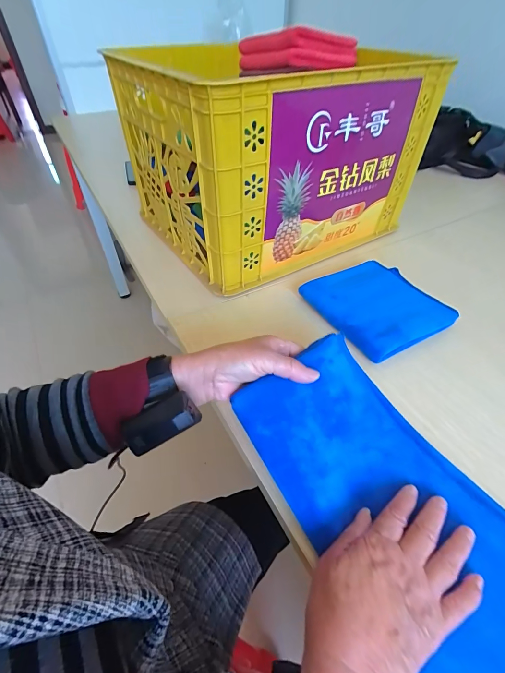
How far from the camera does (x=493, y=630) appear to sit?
24.7cm

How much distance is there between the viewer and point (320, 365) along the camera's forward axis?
1.112 ft

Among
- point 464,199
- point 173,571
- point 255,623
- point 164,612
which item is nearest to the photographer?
point 164,612

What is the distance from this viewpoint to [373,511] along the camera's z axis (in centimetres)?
29.6

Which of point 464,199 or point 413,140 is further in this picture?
point 464,199

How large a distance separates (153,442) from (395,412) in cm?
25.6

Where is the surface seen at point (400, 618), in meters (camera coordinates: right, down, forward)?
(0.100, 0.190, 0.222)

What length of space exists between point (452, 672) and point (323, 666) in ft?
0.35

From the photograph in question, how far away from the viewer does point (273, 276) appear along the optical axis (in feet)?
1.95

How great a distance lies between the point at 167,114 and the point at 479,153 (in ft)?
3.95

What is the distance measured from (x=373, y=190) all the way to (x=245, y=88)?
33.0cm

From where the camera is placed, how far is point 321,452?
0.31m

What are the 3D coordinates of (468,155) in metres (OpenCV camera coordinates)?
(0.783, -0.656, 1.191)

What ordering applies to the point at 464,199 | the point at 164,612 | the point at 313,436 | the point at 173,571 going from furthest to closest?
the point at 464,199, the point at 173,571, the point at 313,436, the point at 164,612

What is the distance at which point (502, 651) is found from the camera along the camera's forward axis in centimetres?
23.9

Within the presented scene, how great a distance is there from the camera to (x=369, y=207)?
0.64m

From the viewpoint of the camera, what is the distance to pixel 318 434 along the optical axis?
0.31 metres

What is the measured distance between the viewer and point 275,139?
1.419 feet

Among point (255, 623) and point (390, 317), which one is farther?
point (255, 623)

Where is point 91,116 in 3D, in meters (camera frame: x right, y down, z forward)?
(-0.996, -1.365, 2.040)

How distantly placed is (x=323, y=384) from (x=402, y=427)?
0.10 meters

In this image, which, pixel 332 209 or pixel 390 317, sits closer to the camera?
pixel 390 317

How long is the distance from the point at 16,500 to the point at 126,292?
77.96 inches
